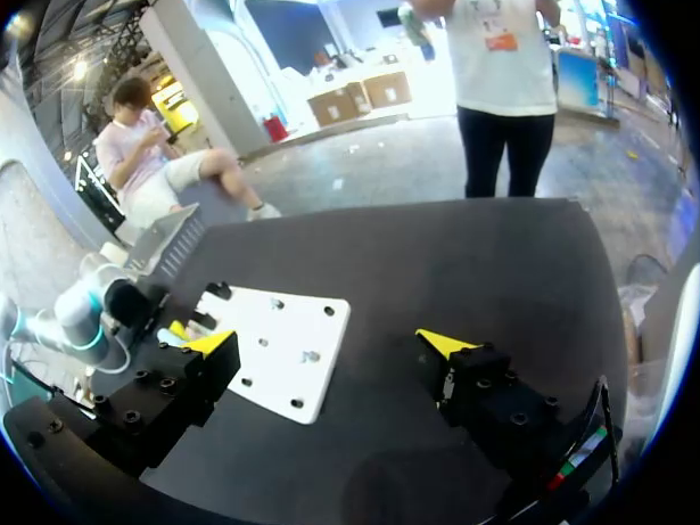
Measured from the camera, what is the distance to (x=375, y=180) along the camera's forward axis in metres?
1.78

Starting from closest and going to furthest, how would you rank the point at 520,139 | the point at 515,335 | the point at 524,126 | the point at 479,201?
1. the point at 515,335
2. the point at 479,201
3. the point at 524,126
4. the point at 520,139

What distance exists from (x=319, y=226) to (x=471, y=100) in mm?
592

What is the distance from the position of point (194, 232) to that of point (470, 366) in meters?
0.66

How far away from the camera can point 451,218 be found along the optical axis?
1.090 feet

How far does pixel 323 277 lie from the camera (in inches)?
13.65

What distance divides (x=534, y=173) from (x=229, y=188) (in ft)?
4.61

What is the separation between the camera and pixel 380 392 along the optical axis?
22.2 cm

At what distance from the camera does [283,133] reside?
3.01 m

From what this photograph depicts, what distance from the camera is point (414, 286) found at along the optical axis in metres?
0.29

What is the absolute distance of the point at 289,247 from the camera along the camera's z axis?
41.5 cm

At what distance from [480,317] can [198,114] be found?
3572 mm

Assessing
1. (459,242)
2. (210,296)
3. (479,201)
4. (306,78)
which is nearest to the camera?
(459,242)

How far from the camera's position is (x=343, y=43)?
228.2 cm

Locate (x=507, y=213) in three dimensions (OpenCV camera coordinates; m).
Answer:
(0.233, -0.069, 0.296)

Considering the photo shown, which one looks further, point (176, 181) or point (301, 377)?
point (176, 181)

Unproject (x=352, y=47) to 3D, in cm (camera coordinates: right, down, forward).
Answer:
(8.6, -293.3, 231.6)

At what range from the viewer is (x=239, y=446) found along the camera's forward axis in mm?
212

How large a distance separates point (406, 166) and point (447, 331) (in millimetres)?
1777

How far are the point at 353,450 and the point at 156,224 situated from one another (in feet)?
2.96

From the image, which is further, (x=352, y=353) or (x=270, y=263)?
(x=270, y=263)

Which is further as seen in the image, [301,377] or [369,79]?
[369,79]

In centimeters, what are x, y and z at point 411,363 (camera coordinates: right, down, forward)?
(6.5, 10.6, 23.1)
